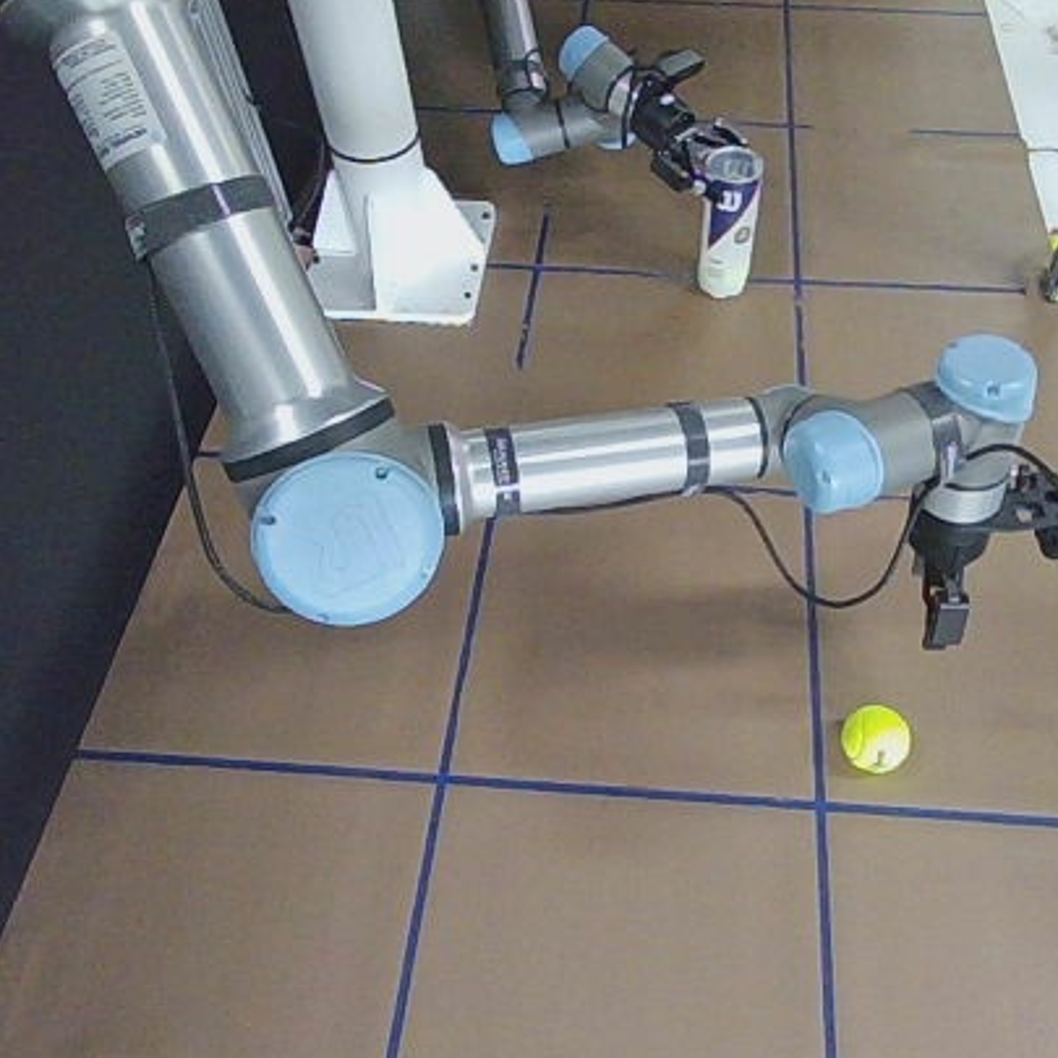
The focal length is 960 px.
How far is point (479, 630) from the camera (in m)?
1.12
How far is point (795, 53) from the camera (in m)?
1.83
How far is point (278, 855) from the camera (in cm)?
97.6
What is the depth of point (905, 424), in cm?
72.8
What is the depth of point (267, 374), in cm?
60.3
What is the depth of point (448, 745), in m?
1.04
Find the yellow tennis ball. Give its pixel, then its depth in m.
(876, 737), 0.986 m
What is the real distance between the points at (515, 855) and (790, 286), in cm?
91.1
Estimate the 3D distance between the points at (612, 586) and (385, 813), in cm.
35.9
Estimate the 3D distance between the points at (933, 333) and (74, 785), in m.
1.23
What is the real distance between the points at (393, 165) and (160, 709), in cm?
74.5
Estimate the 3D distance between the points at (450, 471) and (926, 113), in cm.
134.8
